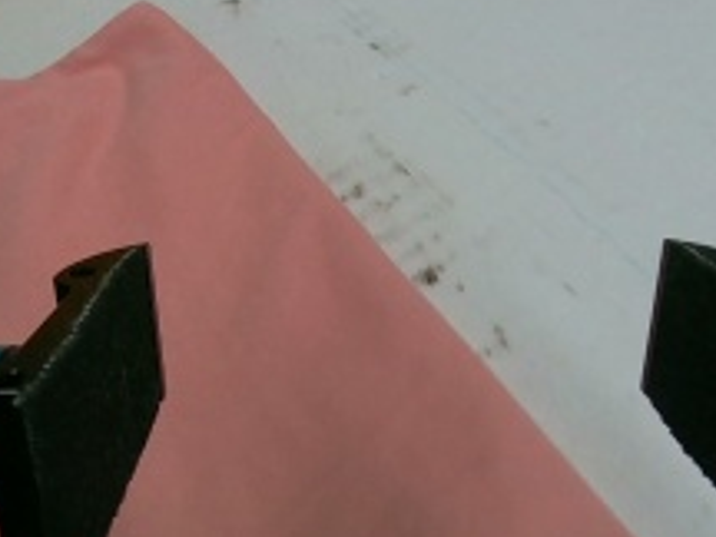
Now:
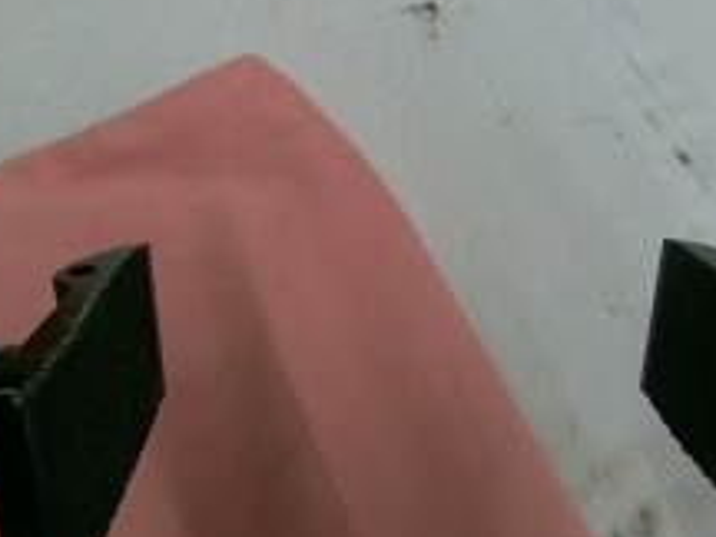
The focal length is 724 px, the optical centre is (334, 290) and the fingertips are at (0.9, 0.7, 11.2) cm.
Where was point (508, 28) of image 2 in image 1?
[279, 4]
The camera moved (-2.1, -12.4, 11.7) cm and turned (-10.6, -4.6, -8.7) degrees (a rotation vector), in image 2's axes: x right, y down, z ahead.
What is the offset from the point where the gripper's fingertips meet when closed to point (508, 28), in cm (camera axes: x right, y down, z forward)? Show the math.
Same point in image 1: (279, 4)
Lens distortion: small
With the camera's turn undone = (279, 4) rotated by (10.6, 4.6, 8.7) degrees = (394, -166)
Shift in y = -166 − 28 = -194 px
Pixels from centre = -166 − 290 = -456 px
Depth = (focal length × move down − pixels from centre × move ahead) / shift = (724 × (-12.4) − (-456) × 11.7) / (-194) = (-8977.6 − (-5335.2)) / (-194) = -3642.4 / (-194) = 18.8 cm
Right of the camera = (x − centre x) × depth / focal length = (508 − 334) × 18.8 / 724 = 4.5 cm
Down from the camera = (y − centre y) × depth / focal length = (28 − 290) × 18.8 / 724 = -6.8 cm
From the fingertips = (right, down, depth) − fingertips = (4.5, -6.8, 18.8) − (0.9, 0.7, 11.2) = (3.6, -7.5, 7.6) cm
Between the fingers? no
